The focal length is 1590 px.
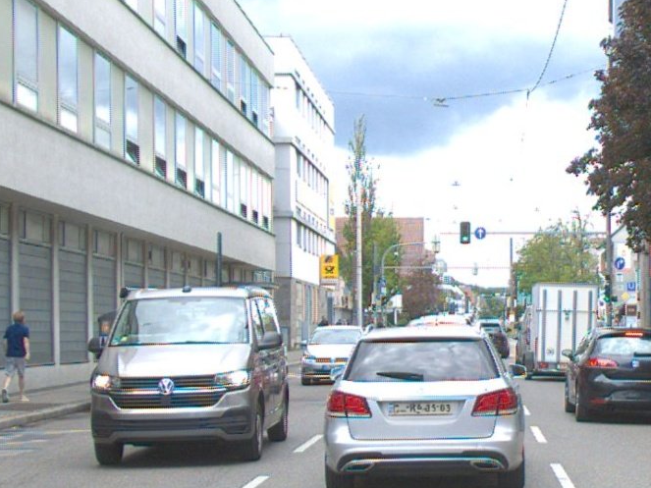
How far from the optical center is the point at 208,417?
1818cm

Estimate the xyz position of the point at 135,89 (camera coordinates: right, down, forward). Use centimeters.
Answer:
(-518, -405, 4505)

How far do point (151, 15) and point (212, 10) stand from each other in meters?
9.65

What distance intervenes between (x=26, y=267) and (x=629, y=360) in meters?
16.9

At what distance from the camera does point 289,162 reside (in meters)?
80.4

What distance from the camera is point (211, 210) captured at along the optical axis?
183 feet

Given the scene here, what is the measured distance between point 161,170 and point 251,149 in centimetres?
1715

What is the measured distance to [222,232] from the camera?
5783 centimetres

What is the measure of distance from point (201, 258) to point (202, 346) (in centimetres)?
4068

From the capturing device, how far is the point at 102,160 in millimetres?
39739

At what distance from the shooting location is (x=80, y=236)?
41517mm

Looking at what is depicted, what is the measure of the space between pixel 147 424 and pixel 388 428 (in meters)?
5.36

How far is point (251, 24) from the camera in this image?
6589cm

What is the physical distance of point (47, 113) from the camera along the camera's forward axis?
35413mm

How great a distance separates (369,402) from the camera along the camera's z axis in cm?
1357

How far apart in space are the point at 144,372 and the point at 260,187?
167 ft

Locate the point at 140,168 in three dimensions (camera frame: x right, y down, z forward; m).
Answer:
(-4.92, -1.92, 43.86)

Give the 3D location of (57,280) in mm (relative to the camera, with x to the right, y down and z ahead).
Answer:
(-6356, 854, 38852)
